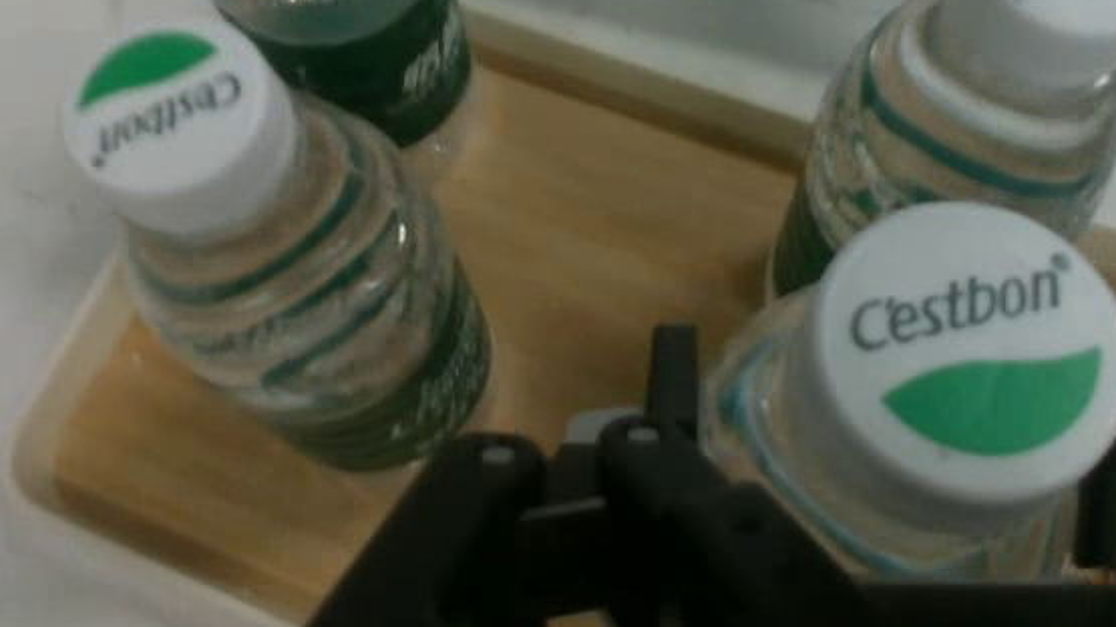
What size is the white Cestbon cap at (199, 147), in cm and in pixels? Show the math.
True size ≈ 3.3 cm
Edge pixels: (115, 44), (254, 214)
Apparent size = sqrt((254 - 115)^2 + (214 - 44)^2) = 220 px
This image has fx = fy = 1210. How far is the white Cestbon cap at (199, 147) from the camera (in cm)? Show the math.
Distance from the camera = focal length * true size / apparent size = 1210 * 3.3 / 220 = 18.1 cm
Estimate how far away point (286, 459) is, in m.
0.336
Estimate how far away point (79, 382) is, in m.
0.344
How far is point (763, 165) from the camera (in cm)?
37.4
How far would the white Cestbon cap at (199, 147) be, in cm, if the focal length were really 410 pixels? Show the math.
Distance from the camera = focal length * true size / apparent size = 410 * 3.3 / 220 = 6.2 cm
